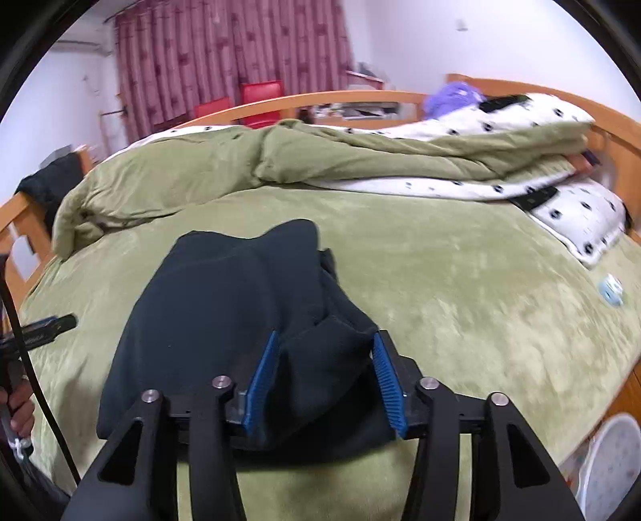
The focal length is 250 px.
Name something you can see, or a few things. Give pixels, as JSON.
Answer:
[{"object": "pillow", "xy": [577, 216]}]

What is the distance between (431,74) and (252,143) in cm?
129.9

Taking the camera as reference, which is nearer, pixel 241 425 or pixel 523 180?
pixel 241 425

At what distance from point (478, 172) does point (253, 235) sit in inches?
21.31

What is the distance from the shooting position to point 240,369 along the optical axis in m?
0.086

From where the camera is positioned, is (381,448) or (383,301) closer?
(381,448)

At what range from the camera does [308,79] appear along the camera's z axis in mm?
1816

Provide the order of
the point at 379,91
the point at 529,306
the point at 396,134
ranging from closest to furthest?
the point at 529,306 < the point at 396,134 < the point at 379,91

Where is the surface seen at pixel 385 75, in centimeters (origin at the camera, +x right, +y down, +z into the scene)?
(51.2, -169.8, 156.7)

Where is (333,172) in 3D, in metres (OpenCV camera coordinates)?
(0.018, -0.235, 0.546)

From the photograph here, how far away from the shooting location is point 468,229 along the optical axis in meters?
0.390

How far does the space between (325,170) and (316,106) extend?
1532mm

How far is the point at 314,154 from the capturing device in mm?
554

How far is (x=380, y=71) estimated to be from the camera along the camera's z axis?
5.085 feet

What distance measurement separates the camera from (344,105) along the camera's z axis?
5.361 feet

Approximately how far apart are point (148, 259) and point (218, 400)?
513mm

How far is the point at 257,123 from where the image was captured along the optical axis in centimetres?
153.5

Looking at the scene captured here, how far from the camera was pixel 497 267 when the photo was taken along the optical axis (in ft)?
0.996
